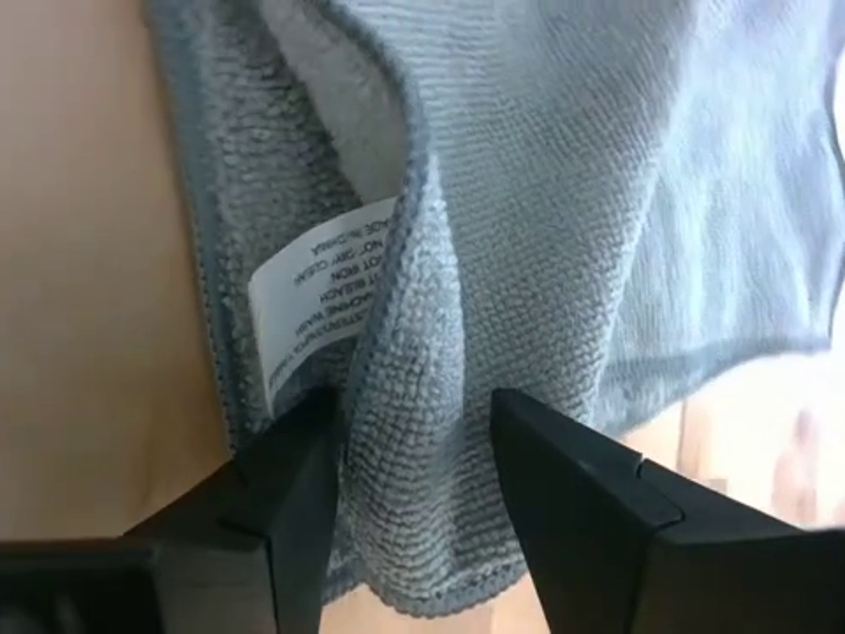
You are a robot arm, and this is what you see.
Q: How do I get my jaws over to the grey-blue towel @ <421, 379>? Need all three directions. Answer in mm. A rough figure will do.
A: 3 mm to the left, 13 mm up, 11 mm back
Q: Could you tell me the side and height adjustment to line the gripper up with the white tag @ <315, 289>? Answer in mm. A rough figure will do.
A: 21 mm to the left, 26 mm up
